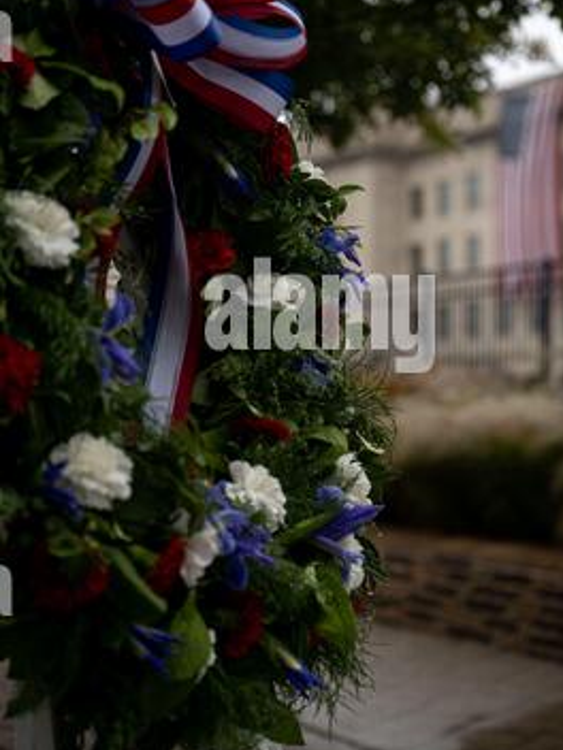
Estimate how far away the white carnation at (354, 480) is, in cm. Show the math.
Opposite edges: (339, 457), (368, 503)
True size ≈ 10.2 cm
Size in the image = √((368 - 339)² + (503 - 457)²) = 54 px
Focal length ≈ 1150 px
Distance from the camera = focal length · true size / size in the image = 1150 · 10.2 / 54 = 217.2 cm
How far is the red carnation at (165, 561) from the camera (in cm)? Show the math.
Opposite edges: (183, 538), (156, 591)
True size ≈ 8.9 cm
Size in the image = √((183 - 156)² + (591 - 538)²) = 59 px
Distance from the camera = focal length · true size / size in the image = 1150 · 8.9 / 59 = 173.5 cm
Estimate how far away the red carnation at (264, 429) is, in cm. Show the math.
Opposite edges: (236, 421), (292, 435)
True size ≈ 10.1 cm
Size in the image = √((292 - 236)² + (435 - 421)²) = 58 px
Distance from the camera = focal length · true size / size in the image = 1150 · 10.1 / 58 = 200.3 cm
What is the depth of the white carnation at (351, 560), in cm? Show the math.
Opposite edges: (350, 534), (356, 591)
True size ≈ 10.4 cm
Size in the image = √((356 - 350)² + (591 - 534)²) = 57 px
Distance from the camera = focal length · true size / size in the image = 1150 · 10.4 / 57 = 209.8 cm
